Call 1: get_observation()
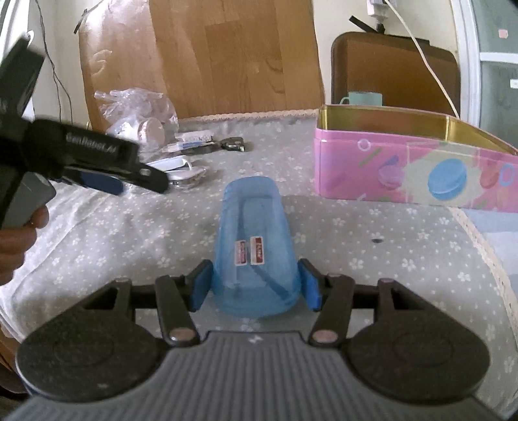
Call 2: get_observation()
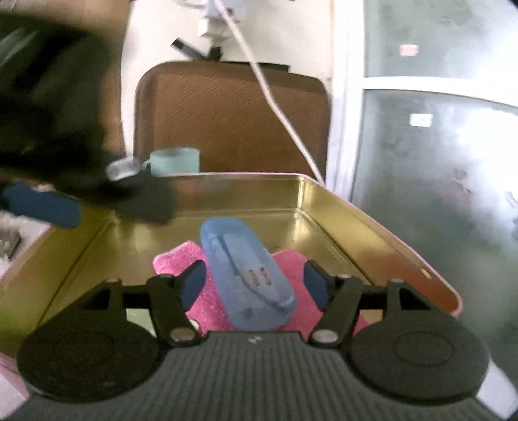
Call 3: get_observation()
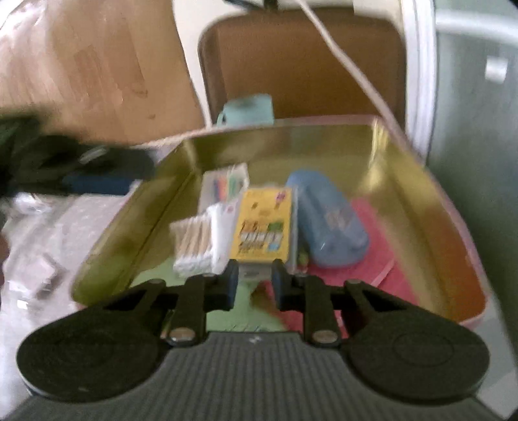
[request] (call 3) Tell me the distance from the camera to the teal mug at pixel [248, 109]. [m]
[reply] 0.378 m
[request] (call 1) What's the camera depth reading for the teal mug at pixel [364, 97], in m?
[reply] 0.466 m
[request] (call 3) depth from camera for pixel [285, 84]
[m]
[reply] 0.364 m
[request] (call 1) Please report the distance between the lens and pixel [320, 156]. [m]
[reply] 0.238 m
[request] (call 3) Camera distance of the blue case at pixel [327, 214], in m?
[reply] 0.234 m
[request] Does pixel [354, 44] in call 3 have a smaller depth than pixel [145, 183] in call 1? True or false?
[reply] false
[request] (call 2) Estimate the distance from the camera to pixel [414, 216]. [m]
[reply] 0.320 m
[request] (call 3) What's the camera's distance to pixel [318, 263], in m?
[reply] 0.210 m
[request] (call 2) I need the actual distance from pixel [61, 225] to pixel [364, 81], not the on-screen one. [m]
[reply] 0.493 m
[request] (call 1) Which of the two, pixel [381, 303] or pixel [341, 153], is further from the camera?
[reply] pixel [341, 153]
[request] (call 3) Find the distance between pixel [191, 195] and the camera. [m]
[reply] 0.355 m
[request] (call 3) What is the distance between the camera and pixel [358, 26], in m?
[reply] 0.301 m
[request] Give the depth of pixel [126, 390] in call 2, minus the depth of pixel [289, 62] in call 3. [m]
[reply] -0.306 m
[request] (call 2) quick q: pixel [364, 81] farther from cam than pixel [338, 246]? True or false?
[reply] true
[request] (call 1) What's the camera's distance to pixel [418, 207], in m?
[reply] 0.218 m
